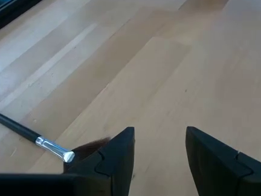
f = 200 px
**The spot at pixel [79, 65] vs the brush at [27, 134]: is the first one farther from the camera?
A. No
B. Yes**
B. Yes

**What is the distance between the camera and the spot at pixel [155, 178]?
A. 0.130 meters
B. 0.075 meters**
A. 0.130 meters

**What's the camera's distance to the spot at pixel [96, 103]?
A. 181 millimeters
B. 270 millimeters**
A. 181 millimeters

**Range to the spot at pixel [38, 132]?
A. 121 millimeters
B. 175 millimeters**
B. 175 millimeters

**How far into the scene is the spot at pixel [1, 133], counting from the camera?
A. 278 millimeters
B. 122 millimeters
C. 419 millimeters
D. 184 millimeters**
D. 184 millimeters

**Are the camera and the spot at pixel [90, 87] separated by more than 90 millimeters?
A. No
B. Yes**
B. Yes

